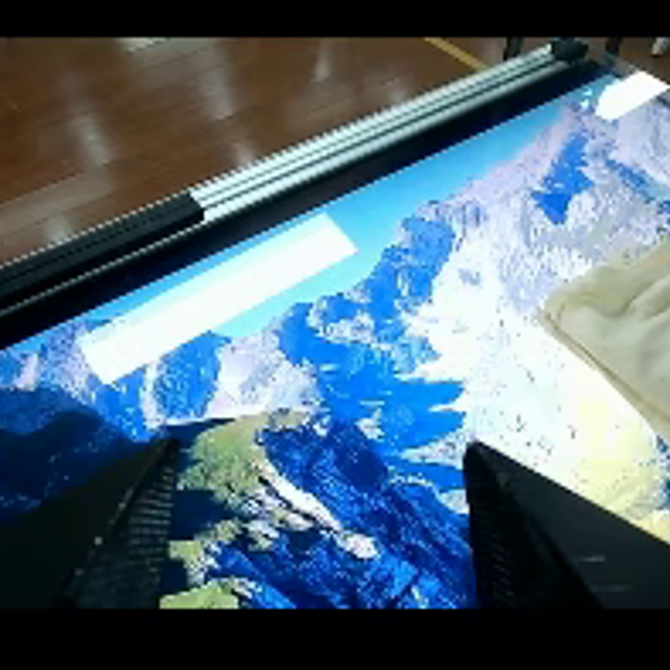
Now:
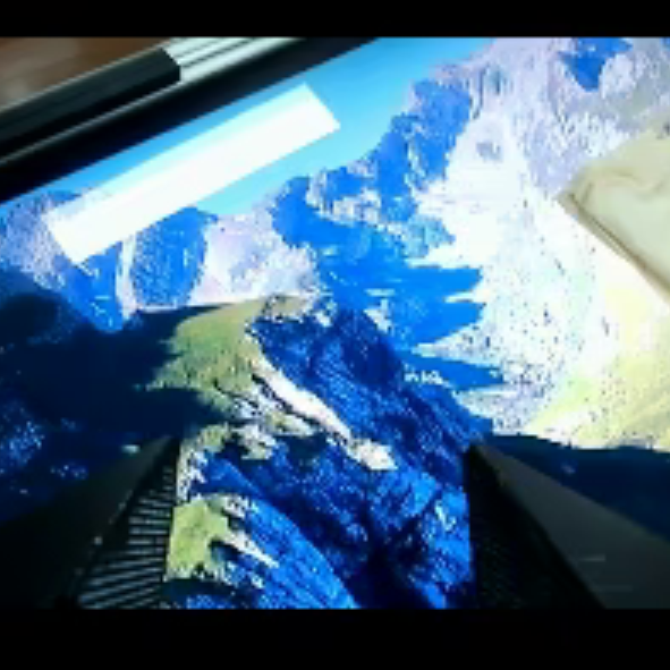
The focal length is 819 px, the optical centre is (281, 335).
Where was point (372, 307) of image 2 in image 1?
[364, 418]
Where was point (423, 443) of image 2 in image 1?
[402, 535]
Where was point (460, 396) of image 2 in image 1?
[443, 496]
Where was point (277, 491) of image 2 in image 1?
[278, 576]
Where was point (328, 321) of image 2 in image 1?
[323, 431]
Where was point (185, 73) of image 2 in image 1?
[208, 213]
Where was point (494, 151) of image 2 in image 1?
[474, 277]
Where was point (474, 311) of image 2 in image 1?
[455, 419]
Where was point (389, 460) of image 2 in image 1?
[373, 550]
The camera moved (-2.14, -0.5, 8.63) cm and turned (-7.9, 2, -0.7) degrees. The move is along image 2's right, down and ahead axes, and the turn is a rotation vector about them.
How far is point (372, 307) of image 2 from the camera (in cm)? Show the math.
Match in image 1: (364, 418)
Lens distortion: small
Corrected for the turn = (364, 418) rotated by (7.9, -2, 0.7) degrees = (335, 306)
Disparity in x = 335 - 372 = -37 px
Pixels from centre = 335 - 281 = 54 px
Depth = (focal length * move right - pixels from centre * move ahead) / disparity = (819 * (-2.14) - 54 * 8.63) / (-37) = (-1752.66 - 466.02) / (-37) = -2218.68 / (-37) = 60.0 cm
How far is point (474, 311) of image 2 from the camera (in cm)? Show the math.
Match in image 1: (455, 419)
Lens distortion: small
Corrected for the turn = (455, 419) rotated by (7.9, -2, 0.7) degrees = (424, 307)
Disparity in x = 424 - 474 = -50 px
Pixels from centre = 424 - 281 = 143 px
Depth = (focal length * move right - pixels from centre * move ahead) / disparity = (819 * (-2.14) - 143 * 8.63) / (-50) = (-1752.66 - 1234.09) / (-50) = -2986.75 / (-50) = 59.7 cm
